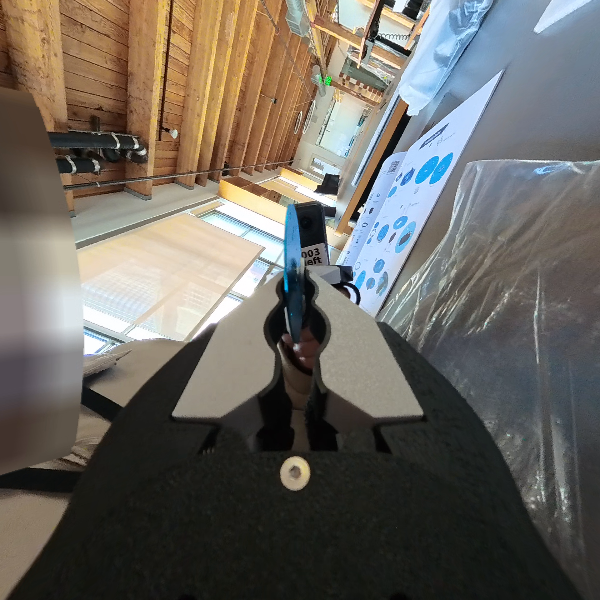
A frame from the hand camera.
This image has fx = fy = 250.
In camera coordinates, pixel (202, 14) has a depth of 3426 millimeters.
Given pixel (214, 87) and pixel (550, 358), the farther one from the lens is pixel (214, 87).
Between pixel (222, 77) and pixel (427, 117), the nearer to the camera turns out to be pixel (427, 117).
The camera sees pixel (460, 421) at a depth of 62 millimeters.
